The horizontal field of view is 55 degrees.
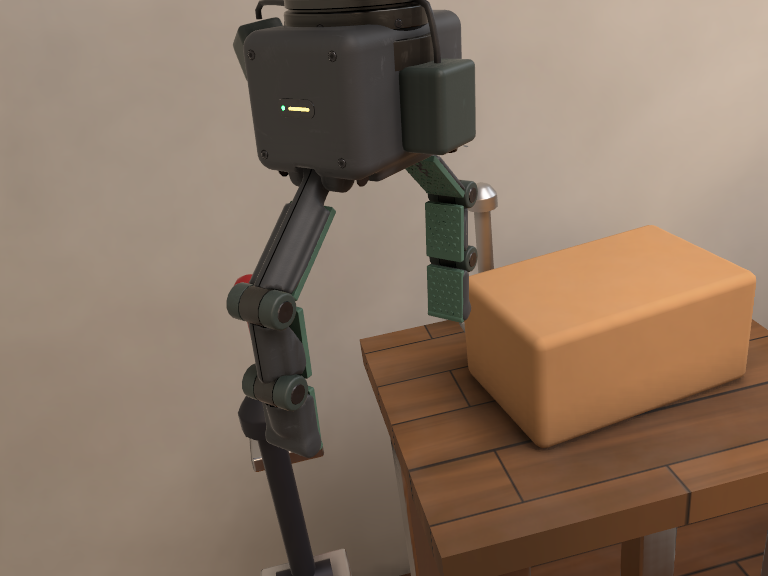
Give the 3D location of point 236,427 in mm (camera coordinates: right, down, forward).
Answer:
(-202, 191, 1000)

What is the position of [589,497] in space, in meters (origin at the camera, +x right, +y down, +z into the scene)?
(0.145, 0.148, 0.516)

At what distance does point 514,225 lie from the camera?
0.958 meters

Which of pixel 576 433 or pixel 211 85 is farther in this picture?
pixel 211 85

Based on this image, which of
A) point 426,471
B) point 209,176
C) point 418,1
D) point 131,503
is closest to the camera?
point 418,1

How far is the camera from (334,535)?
112.0 cm

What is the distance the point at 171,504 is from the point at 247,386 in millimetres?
795

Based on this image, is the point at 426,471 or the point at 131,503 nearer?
the point at 426,471

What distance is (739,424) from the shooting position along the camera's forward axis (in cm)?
56.4

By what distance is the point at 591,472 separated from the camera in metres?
0.538

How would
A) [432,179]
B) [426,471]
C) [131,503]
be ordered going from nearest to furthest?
[432,179] → [426,471] → [131,503]

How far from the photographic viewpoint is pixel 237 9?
2.551 feet

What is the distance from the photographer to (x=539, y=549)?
1.643 feet

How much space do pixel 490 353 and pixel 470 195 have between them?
0.706 feet

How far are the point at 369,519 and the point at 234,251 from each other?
1.602ft

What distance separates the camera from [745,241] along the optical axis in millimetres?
1049

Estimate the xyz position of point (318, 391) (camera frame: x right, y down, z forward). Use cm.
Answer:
(-9.0, 14.2, 100.3)

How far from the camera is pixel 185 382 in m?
0.953

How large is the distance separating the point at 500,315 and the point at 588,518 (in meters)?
0.159

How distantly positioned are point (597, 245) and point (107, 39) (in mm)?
540

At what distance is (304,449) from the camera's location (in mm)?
329

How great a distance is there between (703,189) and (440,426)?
604mm

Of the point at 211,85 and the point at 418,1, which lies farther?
the point at 211,85
